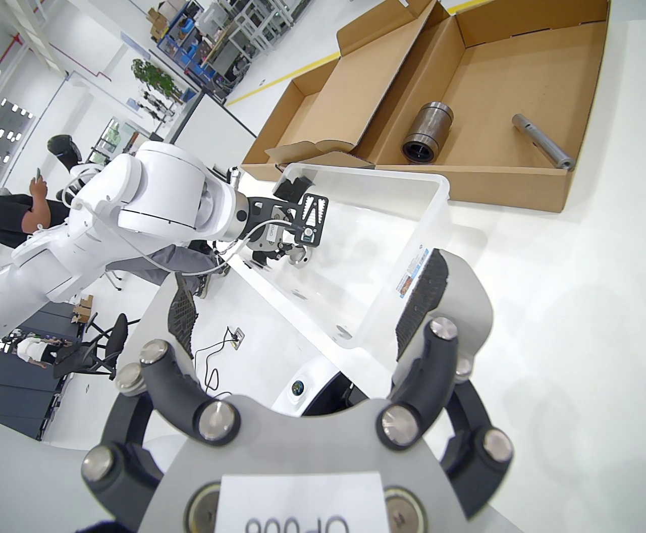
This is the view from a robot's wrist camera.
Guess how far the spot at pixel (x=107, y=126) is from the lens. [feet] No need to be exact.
It's 16 ft away.
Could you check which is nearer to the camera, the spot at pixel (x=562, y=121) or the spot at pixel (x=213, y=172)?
Going with the spot at pixel (x=562, y=121).
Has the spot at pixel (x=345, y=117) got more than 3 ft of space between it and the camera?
no
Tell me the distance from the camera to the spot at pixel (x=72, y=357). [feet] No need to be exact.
The spot at pixel (x=72, y=357) sits about 6 ft away.
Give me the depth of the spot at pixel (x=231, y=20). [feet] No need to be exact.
It's about 14 ft away.
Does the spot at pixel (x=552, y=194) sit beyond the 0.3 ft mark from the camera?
yes
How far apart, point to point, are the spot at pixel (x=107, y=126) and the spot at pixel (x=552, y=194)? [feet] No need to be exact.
23 ft or so.
